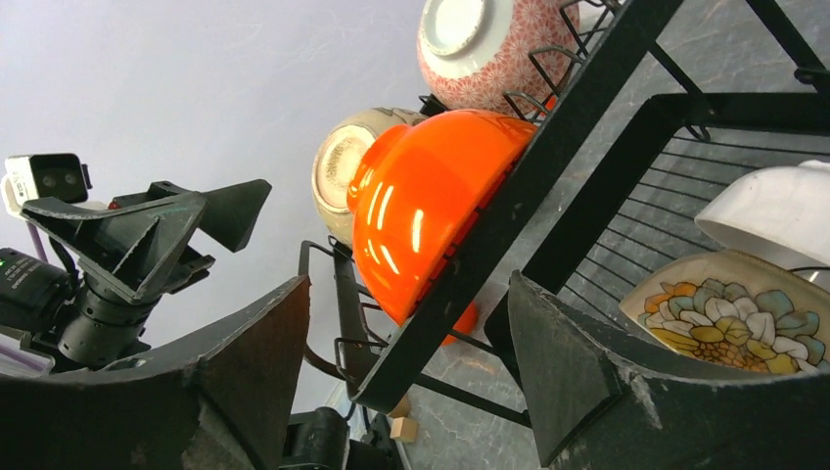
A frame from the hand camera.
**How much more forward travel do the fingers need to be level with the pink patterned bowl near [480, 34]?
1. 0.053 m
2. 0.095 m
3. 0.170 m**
3

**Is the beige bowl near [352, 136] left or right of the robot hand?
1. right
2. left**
2

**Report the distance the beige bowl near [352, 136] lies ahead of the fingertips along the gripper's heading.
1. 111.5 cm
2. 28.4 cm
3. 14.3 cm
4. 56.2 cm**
3

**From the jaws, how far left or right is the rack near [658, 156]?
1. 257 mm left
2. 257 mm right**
2

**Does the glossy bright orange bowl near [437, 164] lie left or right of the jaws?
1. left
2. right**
2

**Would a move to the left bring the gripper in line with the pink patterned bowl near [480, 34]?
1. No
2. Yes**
1

